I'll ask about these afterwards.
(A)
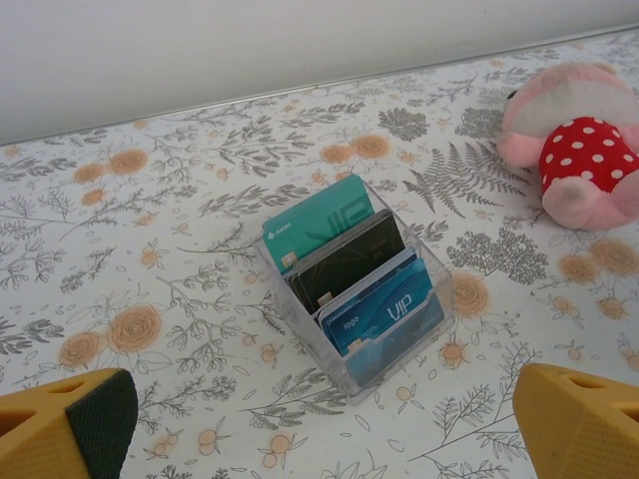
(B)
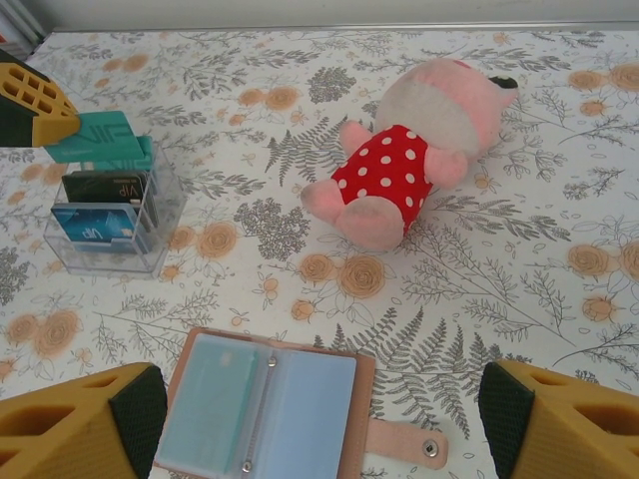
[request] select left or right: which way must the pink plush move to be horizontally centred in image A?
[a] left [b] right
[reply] a
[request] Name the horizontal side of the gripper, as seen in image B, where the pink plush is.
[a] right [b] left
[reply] a
